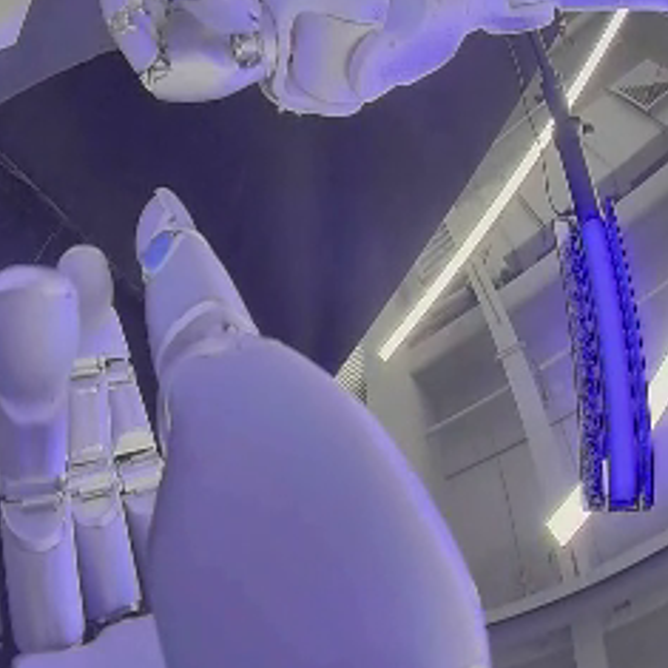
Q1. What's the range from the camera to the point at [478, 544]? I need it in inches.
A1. The point at [478, 544] sits 98.4 in from the camera.

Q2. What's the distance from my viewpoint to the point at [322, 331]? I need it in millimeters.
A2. In camera coordinates, the point at [322, 331] has a depth of 1476 mm.

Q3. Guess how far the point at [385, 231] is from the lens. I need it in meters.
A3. From where the picture was taken, the point at [385, 231] is about 1.391 m away.

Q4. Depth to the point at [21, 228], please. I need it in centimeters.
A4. The camera sees the point at [21, 228] at a depth of 79.8 cm.

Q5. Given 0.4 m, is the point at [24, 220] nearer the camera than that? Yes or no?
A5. No.

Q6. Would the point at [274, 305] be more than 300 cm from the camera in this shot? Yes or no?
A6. No.

